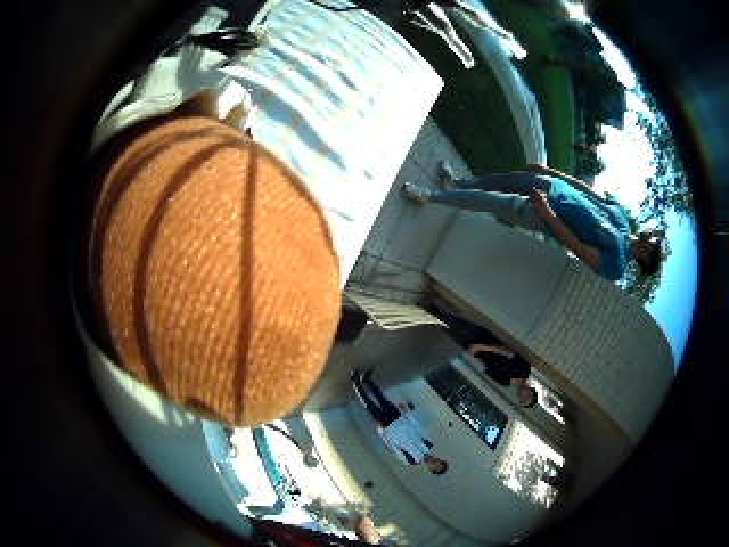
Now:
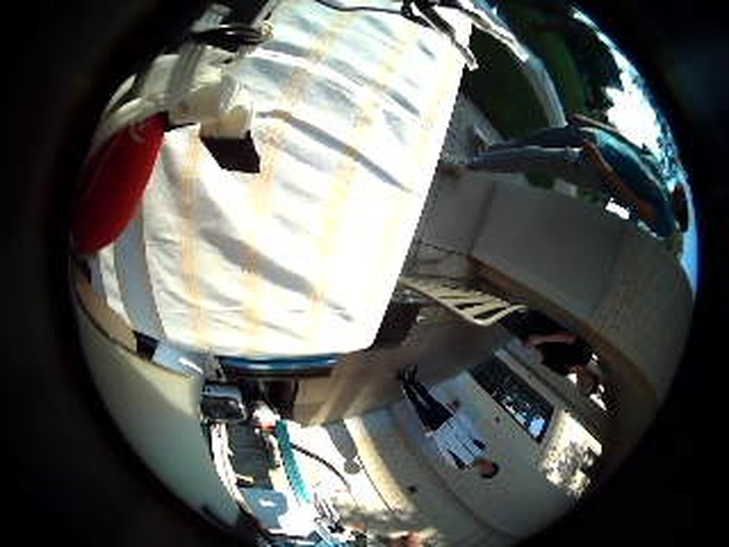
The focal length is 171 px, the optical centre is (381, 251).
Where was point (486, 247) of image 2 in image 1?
[439, 267]
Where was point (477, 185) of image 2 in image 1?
[438, 213]
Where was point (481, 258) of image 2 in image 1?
[434, 276]
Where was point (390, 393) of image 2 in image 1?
[346, 390]
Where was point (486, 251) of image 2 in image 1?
[438, 271]
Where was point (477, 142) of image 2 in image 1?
[444, 176]
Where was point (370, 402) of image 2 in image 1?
[327, 398]
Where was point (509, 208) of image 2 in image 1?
[464, 235]
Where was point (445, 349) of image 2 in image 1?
[399, 354]
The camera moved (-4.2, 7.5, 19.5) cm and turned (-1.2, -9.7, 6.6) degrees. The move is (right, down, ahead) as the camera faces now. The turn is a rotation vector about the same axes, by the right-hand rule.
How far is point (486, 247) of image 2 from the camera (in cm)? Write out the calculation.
In image 1: (439, 267)
Lens distortion: too large to triangulate
Estimated depth ≈ 137.3 cm
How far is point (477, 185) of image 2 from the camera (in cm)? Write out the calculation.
In image 1: (438, 213)
Lens distortion: too large to triangulate
Estimated depth ≈ 122.9 cm
